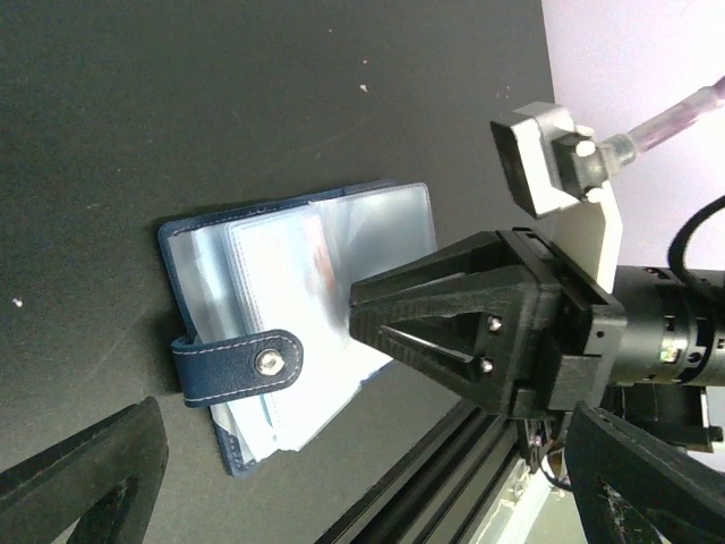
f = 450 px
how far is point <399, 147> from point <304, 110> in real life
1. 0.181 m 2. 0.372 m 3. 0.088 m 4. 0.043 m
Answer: 3
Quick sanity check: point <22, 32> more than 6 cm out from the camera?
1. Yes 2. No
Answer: 1
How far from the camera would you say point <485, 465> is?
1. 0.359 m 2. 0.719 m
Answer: 1
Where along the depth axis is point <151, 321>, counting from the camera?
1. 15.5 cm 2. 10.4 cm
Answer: 1
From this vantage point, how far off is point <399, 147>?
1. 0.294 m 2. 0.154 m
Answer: 1
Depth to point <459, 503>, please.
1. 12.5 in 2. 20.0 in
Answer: 1
